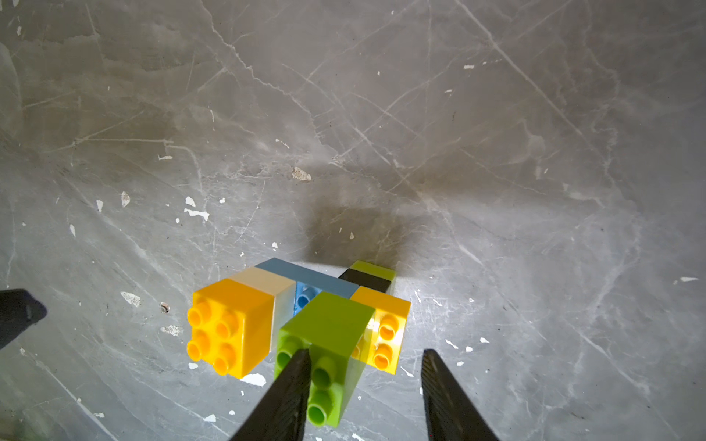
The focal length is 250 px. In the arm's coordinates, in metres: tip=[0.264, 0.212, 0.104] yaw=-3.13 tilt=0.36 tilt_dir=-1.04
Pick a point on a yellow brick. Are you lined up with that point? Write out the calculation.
Yellow brick: at (388, 323)
Spot straight below the gripper: (371, 333)
Offset right in the image ≈ 0.007 m
Offset up in the image ≈ 0.002 m
Image right, in the arm's axes = (cos(yaw), sin(yaw)) = (cos(-3.13), sin(-3.13)) = (-1.000, -0.012)
Image up, in the arm's axes = (-sin(yaw), cos(yaw)) = (0.012, -1.000)
Move = offset right · image right + offset up · image up = 0.007 · (-1.000, -0.012) + 0.002 · (0.012, -1.000) = (-0.007, -0.002) m
Goal = tip + move = (0.264, 0.212) + (-0.007, -0.002) = (0.257, 0.210) m
Length of the move = √((-0.007)² + (-0.002)²) = 0.007 m
Lined up (within 0.02 m)? 0.007 < 0.02, so yes
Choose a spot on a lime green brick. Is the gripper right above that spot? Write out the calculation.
Lime green brick: at (364, 267)
Spot straight below the gripper: (371, 333)
Offset right in the image ≈ -0.016 m
Offset up in the image ≈ 0.006 m
Image right, in the arm's axes = (cos(yaw), sin(yaw)) = (cos(-3.13), sin(-3.13)) = (-1.000, -0.012)
Image up, in the arm's axes = (-sin(yaw), cos(yaw)) = (0.012, -1.000)
Move = offset right · image right + offset up · image up = -0.016 · (-1.000, -0.012) + 0.006 · (0.012, -1.000) = (0.016, -0.006) m
Goal = tip + move = (0.264, 0.212) + (0.016, -0.006) = (0.280, 0.206) m
Length of the move = √(0.016² + (-0.006)²) = 0.017 m
Lined up (within 0.02 m)? 0.017 < 0.02, so yes
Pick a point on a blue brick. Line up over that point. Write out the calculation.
Blue brick: at (314, 282)
Spot straight below the gripper: (371, 333)
Offset right in the image ≈ -0.034 m
Offset up in the image ≈ 0.012 m
Image right, in the arm's axes = (cos(yaw), sin(yaw)) = (cos(-3.13), sin(-3.13)) = (-1.000, -0.012)
Image up, in the arm's axes = (-sin(yaw), cos(yaw)) = (0.012, -1.000)
Move = offset right · image right + offset up · image up = -0.034 · (-1.000, -0.012) + 0.012 · (0.012, -1.000) = (0.034, -0.012) m
Goal = tip + move = (0.264, 0.212) + (0.034, -0.012) = (0.298, 0.200) m
Length of the move = √(0.034² + (-0.012)²) = 0.036 m
Already lined up (within 0.02 m)? 0.036 ≥ 0.02, so no
